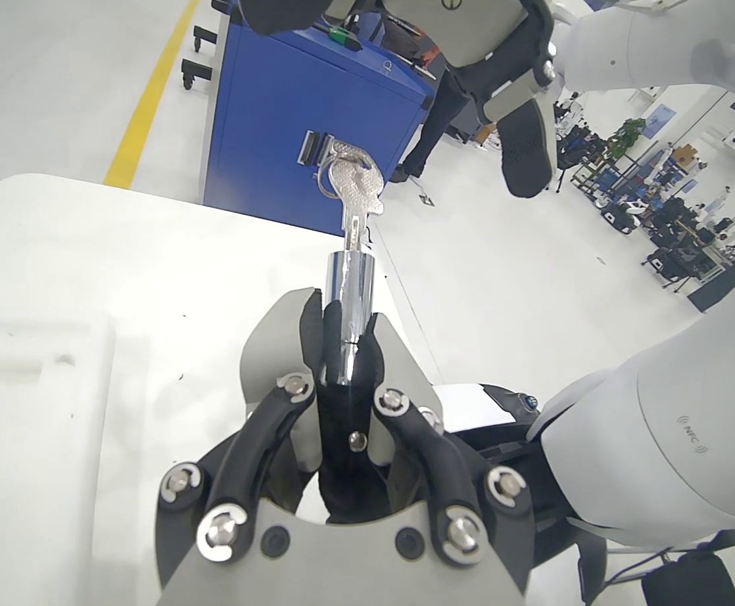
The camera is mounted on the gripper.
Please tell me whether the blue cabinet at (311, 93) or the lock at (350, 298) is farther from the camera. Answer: the blue cabinet
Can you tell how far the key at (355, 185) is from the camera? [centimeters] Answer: 14.5 cm
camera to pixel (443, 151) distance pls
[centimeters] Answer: 402.3 cm
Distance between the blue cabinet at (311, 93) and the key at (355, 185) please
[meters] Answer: 0.969 m
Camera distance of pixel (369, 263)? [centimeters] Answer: 13.0 cm
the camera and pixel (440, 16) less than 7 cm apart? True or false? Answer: false
